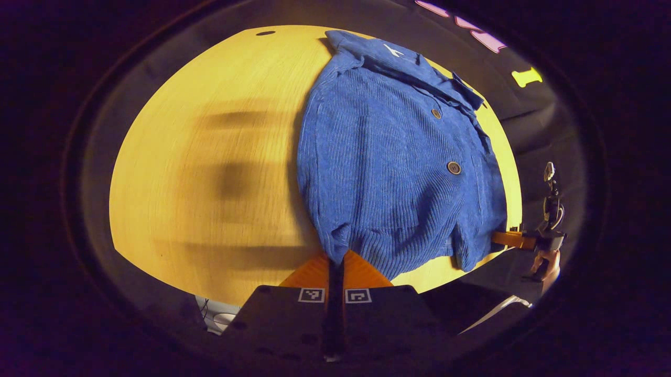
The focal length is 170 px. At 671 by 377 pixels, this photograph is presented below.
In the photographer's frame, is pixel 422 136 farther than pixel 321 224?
Yes

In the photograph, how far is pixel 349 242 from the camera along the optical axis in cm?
14.4

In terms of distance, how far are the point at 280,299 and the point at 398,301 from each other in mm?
58

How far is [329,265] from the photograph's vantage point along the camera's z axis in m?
0.113

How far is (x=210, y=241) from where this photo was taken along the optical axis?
0.402 feet

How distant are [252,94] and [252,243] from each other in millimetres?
189

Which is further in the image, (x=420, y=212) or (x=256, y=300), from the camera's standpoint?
(x=420, y=212)

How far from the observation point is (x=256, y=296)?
0.206 feet

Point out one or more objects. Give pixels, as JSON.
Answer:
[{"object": "cloth", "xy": [474, 227]}]

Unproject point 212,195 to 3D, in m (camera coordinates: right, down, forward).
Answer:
(-0.119, 0.003, 0.129)

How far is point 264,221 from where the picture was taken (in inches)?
5.45

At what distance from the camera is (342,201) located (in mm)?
150

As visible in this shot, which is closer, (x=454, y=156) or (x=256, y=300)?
(x=256, y=300)

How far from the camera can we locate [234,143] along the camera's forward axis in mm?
140

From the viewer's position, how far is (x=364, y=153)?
0.526 ft

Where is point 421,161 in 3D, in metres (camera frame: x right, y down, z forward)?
(0.103, -0.043, 0.182)

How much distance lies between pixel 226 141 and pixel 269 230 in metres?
0.111

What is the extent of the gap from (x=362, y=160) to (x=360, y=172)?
0.54 inches
